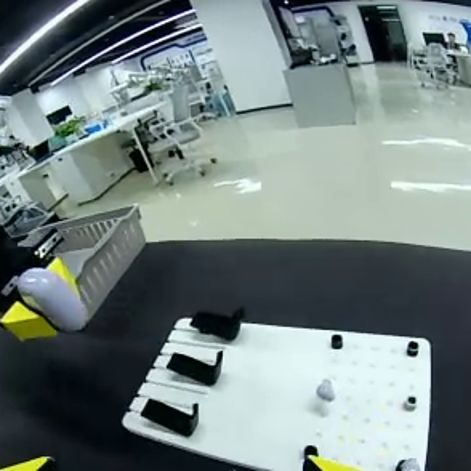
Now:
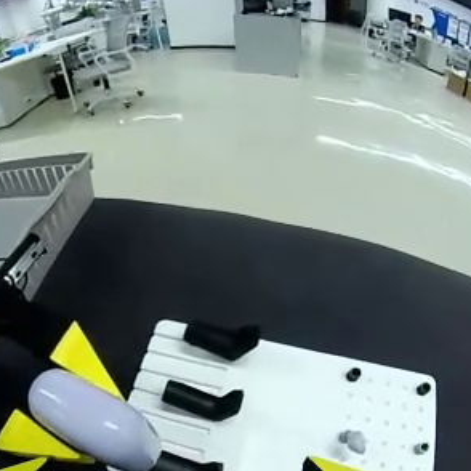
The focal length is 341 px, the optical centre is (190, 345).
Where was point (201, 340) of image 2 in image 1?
[207, 327]
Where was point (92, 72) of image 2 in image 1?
[165, 144]
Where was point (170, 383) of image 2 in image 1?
[174, 356]
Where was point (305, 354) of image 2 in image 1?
[294, 331]
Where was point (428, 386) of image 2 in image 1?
[418, 348]
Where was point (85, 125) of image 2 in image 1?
[165, 195]
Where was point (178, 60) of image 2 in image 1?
[245, 124]
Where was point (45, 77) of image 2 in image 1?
[124, 152]
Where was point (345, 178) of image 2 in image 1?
[409, 214]
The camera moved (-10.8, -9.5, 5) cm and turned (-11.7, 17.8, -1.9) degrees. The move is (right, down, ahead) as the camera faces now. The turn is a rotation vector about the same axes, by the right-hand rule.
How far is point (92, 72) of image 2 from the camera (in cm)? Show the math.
Same point in image 1: (165, 144)
Lens distortion: too large to triangulate
Depth ~ 212.8 cm
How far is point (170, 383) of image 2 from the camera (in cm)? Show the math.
Same point in image 1: (174, 356)
Lens distortion: small
Without the rotation = (174, 356) rotated by (11.7, -17.8, 1.9) degrees = (62, 281)
Parallax in x = 62 - 170 = -108 px
Pixels from centre = 62 - 190 = -128 px
Depth = (focal length * move right - pixels from centre * move ahead) / parallax = (341 * (-10.8) - (-128) * 5) / (-108) = (-3682.8 - (-640)) / (-108) = -3042.8 / (-108) = 28.2 cm
